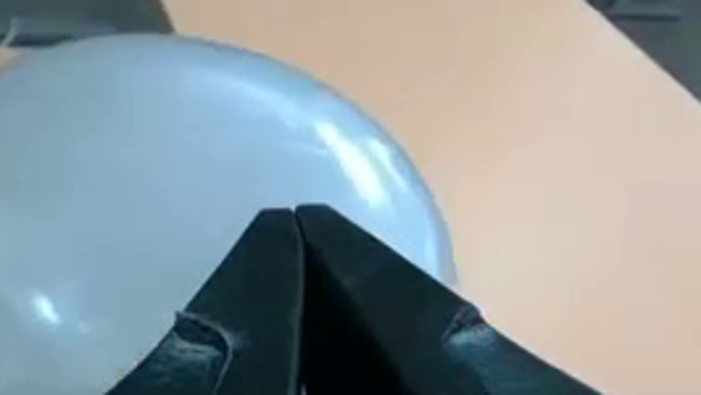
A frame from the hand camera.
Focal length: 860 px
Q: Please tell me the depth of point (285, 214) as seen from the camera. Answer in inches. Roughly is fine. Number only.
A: 4
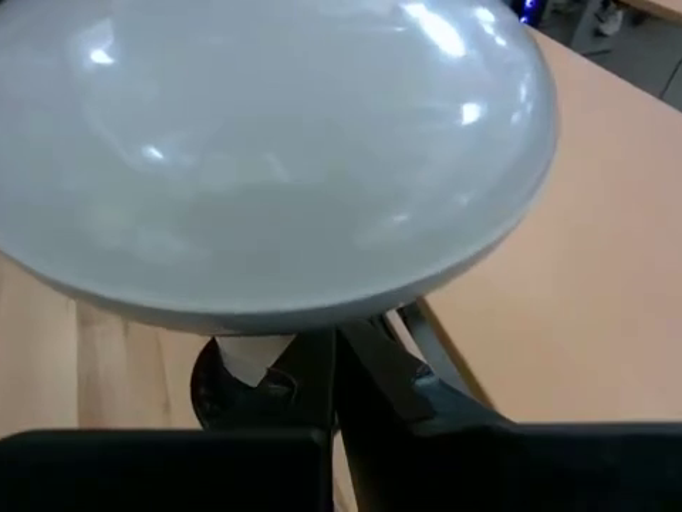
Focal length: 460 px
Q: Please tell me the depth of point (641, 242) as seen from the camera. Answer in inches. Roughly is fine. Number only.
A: 28
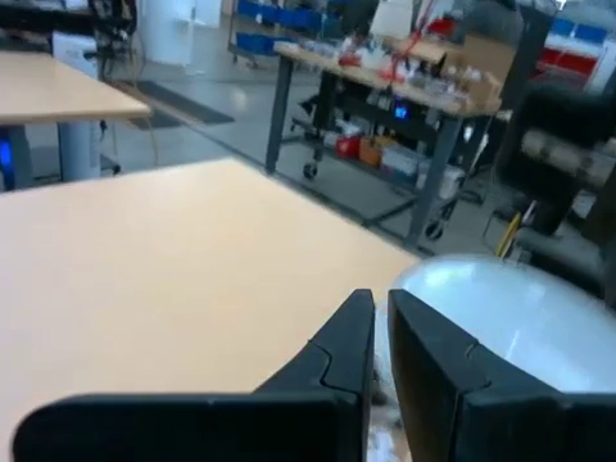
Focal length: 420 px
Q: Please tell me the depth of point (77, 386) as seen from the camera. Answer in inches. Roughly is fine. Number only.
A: 22
